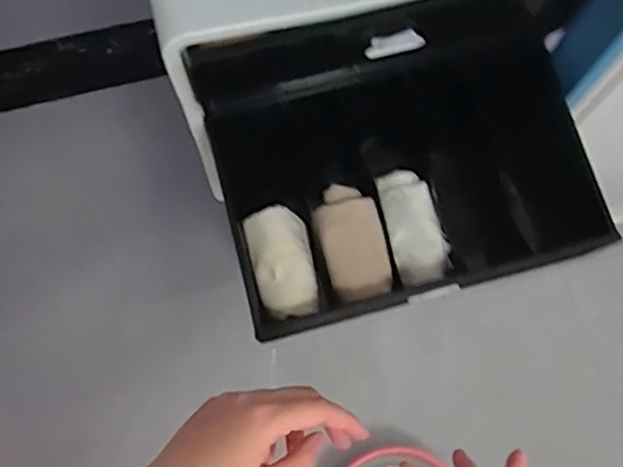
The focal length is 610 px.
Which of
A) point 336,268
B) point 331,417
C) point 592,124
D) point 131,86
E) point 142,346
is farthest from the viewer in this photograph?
point 131,86

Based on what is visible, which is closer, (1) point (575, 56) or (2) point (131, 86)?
(1) point (575, 56)

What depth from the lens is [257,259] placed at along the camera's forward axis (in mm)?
531

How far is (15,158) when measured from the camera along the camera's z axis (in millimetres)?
1431

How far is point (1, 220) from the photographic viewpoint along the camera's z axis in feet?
4.59

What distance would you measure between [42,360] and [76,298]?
0.477 ft

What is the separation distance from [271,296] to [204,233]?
0.86 meters

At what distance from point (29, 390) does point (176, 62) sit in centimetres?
103.9

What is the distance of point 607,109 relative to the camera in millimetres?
1133

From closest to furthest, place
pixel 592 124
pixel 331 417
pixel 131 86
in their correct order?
pixel 331 417 < pixel 592 124 < pixel 131 86

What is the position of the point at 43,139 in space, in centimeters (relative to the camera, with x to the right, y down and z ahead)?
(-62.7, -22.1, 143.9)

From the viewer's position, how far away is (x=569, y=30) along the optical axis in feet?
1.80

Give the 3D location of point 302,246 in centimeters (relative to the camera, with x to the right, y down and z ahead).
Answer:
(-0.8, 1.1, 53.3)

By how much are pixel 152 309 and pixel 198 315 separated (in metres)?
0.10

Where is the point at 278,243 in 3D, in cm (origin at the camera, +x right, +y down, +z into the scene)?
(-2.9, 0.9, 53.0)

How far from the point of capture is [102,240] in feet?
4.56

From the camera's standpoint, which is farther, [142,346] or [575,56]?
[142,346]

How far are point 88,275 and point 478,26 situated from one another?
107.0 cm

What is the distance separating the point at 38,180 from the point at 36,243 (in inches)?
6.22

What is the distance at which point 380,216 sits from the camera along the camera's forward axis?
1.780 ft

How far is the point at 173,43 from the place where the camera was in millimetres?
419

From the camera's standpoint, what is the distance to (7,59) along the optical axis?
1.45m
